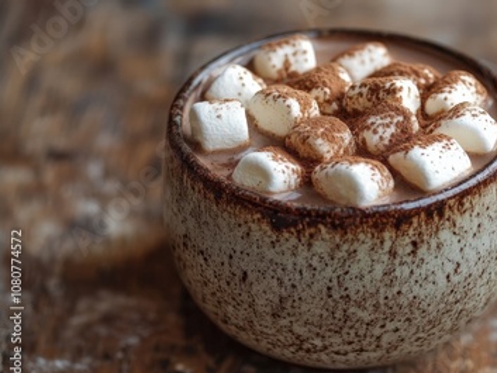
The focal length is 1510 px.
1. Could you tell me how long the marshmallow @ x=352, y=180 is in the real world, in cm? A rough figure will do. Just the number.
2
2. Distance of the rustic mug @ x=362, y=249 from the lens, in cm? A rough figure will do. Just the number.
40
